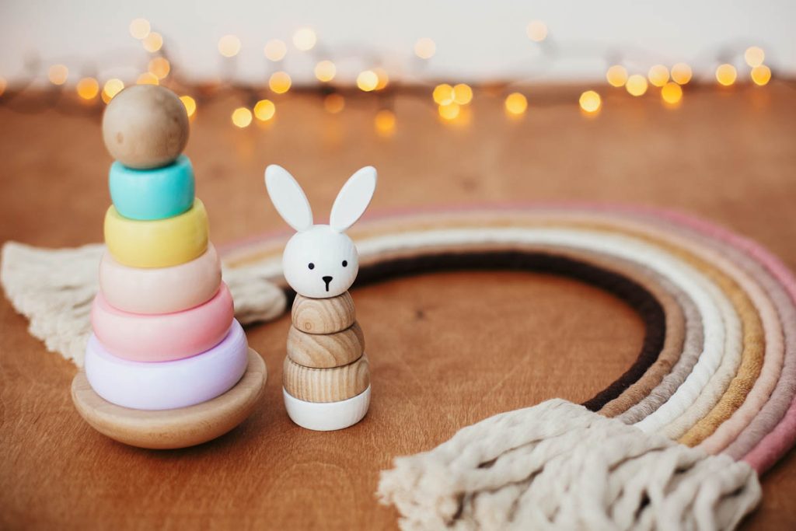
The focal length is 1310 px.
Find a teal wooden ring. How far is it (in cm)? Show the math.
Position in the image: (152, 190)
Endpoints: (110, 193), (195, 186)
Size in pixels = √((195 − 110)² + (193 − 186)²) = 85 px
Real size ≈ 4.2 cm
Depth = focal length × real size / size in pixels = 1310 × 4.2 / 85 = 64.7 cm
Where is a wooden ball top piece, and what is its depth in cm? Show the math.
Position in the image: (144, 127)
Endpoints: (102, 134), (187, 120)
Size in pixels = √((187 − 102)² + (134 − 120)²) = 86 px
Real size ≈ 4.1 cm
Depth = focal length × real size / size in pixels = 1310 × 4.1 / 86 = 62.5 cm
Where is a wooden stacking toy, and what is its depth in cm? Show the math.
Position in the image: (161, 295)
Endpoints: (141, 85), (173, 445)
Size in pixels = √((173 − 141)² + (445 − 85)²) = 361 px
Real size ≈ 18.0 cm
Depth = focal length × real size / size in pixels = 1310 × 18.0 / 361 = 65.3 cm
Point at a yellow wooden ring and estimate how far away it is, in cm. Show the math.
Position in the image: (157, 238)
Endpoints: (105, 242), (207, 234)
Size in pixels = √((207 − 105)² + (242 − 234)²) = 102 px
Real size ≈ 5.1 cm
Depth = focal length × real size / size in pixels = 1310 × 5.1 / 102 = 65.5 cm
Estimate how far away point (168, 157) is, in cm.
64.4
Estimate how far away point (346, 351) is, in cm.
69.2
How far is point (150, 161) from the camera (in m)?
0.639
